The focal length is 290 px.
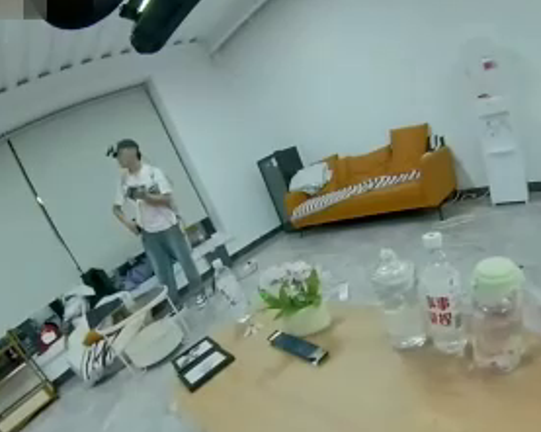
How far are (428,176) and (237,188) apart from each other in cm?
256.0

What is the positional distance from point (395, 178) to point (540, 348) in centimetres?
251.2

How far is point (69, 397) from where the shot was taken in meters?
1.952

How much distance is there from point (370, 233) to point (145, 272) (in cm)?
245.8

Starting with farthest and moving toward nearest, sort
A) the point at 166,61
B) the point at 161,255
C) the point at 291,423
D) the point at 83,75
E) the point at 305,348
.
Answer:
the point at 166,61 > the point at 83,75 > the point at 161,255 > the point at 305,348 > the point at 291,423

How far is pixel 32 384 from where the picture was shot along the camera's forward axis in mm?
2066

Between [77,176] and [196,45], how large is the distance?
2435mm

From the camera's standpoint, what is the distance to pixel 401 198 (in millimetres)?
2549

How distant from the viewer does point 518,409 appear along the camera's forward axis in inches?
11.17

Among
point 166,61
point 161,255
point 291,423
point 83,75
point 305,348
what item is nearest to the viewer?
point 291,423

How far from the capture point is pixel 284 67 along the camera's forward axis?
12.026 ft

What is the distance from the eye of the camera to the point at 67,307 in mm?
2559

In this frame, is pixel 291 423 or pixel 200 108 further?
pixel 200 108

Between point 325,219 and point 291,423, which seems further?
point 325,219

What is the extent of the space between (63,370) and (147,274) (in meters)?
1.382

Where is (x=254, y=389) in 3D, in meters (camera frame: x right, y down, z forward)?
(-0.037, 0.383, 0.577)

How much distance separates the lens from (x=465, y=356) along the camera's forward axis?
43.1 cm

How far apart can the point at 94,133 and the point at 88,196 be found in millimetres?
760

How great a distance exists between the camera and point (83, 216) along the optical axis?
10.189 ft

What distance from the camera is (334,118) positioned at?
3.480 meters

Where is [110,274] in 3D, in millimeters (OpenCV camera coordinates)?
(-1867, 591, 3163)

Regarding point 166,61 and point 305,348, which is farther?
point 166,61

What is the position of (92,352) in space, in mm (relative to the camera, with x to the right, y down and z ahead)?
(-1544, 1067, 2097)
